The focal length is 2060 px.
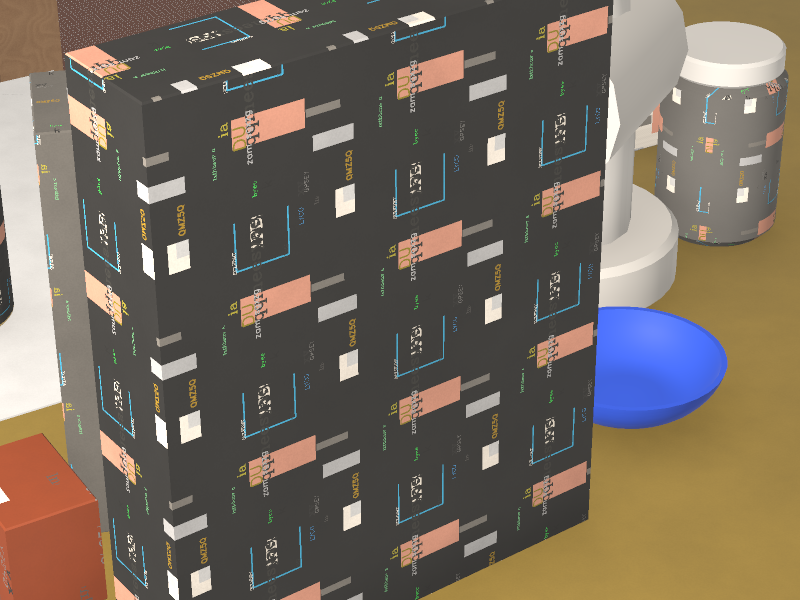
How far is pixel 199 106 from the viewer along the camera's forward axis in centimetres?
75.3

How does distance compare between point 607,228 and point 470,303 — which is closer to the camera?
point 470,303

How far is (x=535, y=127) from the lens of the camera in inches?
34.00

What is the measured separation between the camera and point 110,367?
0.834 m

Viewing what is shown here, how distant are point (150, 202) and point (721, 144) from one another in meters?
0.520

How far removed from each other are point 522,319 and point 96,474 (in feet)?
0.722

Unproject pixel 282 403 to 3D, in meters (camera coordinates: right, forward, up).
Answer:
(-0.048, 0.840, -0.042)

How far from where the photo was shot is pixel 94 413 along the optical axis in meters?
0.955

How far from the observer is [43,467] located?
93.8cm

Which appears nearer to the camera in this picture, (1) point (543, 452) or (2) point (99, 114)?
(2) point (99, 114)

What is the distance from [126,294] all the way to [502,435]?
0.694 feet

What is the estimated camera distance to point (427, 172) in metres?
0.836

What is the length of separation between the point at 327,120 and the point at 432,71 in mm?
51

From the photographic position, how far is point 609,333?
1.116 m

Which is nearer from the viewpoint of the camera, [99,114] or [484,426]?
[99,114]

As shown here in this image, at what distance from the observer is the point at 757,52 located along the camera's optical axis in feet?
3.897

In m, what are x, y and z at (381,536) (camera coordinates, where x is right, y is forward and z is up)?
(-0.008, 0.909, -0.104)
